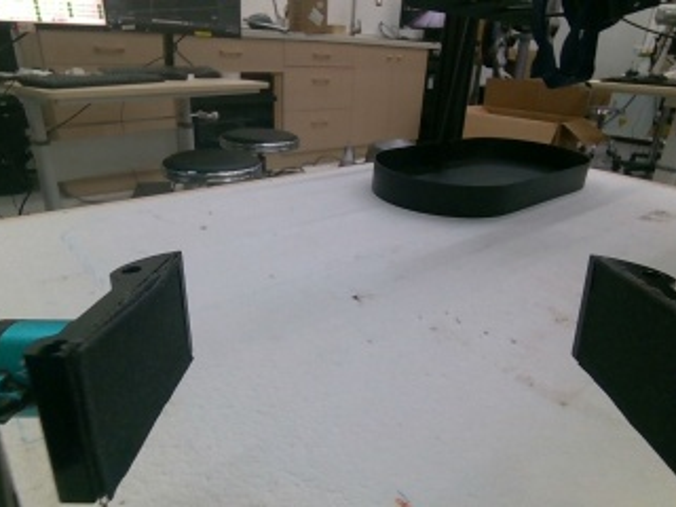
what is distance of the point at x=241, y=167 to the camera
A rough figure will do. 1.5 m
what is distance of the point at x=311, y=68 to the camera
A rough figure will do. 2.8 m
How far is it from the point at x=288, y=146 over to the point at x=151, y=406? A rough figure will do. 1.8 m
